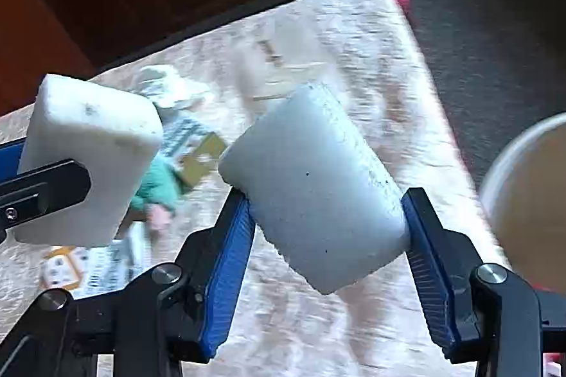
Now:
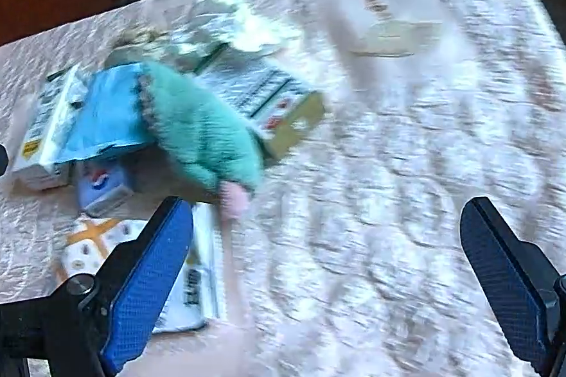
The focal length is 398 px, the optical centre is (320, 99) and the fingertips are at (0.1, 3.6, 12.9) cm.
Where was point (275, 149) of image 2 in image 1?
[188, 179]
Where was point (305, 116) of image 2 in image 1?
[208, 151]
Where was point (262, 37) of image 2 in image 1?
[179, 95]
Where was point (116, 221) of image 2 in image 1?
[81, 241]
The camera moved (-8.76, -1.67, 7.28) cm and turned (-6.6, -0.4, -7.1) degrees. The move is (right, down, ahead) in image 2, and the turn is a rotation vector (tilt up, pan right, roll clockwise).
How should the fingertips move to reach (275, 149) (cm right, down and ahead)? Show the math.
In image 1: (188, 179)
Lens distortion: too large to triangulate
Depth: about 25.7 cm
Right of the camera = (x - centre x) * depth / focal length = (275 - 320) * 25.7 / 398 = -2.9 cm
Down from the camera = (y - centre y) * depth / focal length = (149 - 99) * 25.7 / 398 = 3.2 cm
From the fingertips = (right, down, depth) - fingertips = (-2.9, 3.2, 25.7) - (0.1, 3.6, 12.9) = (-3.0, -0.4, 12.8) cm
If I closed now, would that point be between the fingertips? no
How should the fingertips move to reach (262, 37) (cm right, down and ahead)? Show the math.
In image 1: (179, 95)
Lens distortion: too large to triangulate
Depth: about 31.8 cm
Right of the camera = (x - centre x) * depth / focal length = (262 - 320) * 31.8 / 398 = -4.6 cm
Down from the camera = (y - centre y) * depth / focal length = (37 - 99) * 31.8 / 398 = -5.0 cm
From the fingertips = (right, down, depth) - fingertips = (-4.6, -5.0, 31.8) - (0.1, 3.6, 12.9) = (-4.7, -8.6, 18.9) cm
If I closed now, would that point be between the fingertips? no
